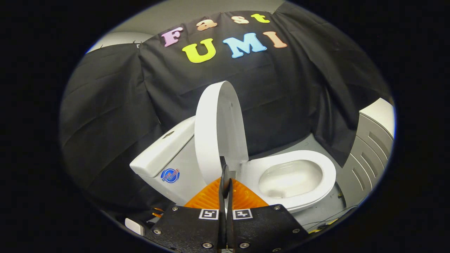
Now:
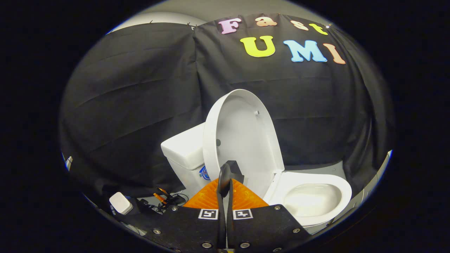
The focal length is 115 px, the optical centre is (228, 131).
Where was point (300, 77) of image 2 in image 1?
[243, 71]
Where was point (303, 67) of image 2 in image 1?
[244, 61]
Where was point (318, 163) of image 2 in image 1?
[289, 143]
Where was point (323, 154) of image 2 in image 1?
[290, 134]
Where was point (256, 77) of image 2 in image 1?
[200, 82]
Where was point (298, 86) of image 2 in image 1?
[243, 80]
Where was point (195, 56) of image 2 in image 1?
[142, 75]
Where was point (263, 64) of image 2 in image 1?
[206, 68]
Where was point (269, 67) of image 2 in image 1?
[210, 69]
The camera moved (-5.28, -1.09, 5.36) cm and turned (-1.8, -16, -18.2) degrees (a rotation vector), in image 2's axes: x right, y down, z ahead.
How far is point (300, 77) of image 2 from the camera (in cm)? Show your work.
Match in image 1: (243, 71)
Lens distortion: too large to triangulate
Estimated depth ≈ 72.1 cm
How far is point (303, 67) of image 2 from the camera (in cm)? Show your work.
Match in image 1: (244, 61)
Lens distortion: too large to triangulate
Estimated depth ≈ 68.2 cm
